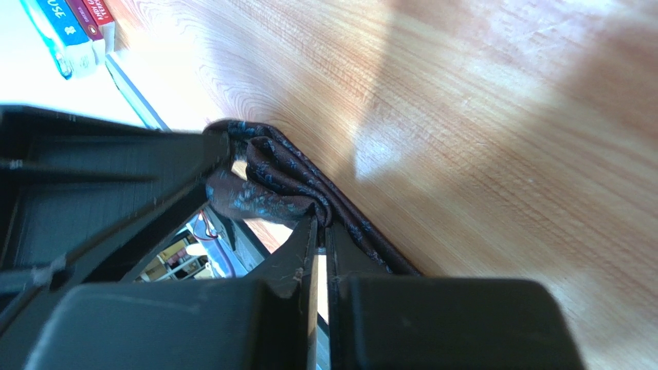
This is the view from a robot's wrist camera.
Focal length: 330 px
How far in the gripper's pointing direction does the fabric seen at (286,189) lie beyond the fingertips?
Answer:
1.0 centimetres
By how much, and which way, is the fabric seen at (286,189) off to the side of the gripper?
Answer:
1.6 centimetres left
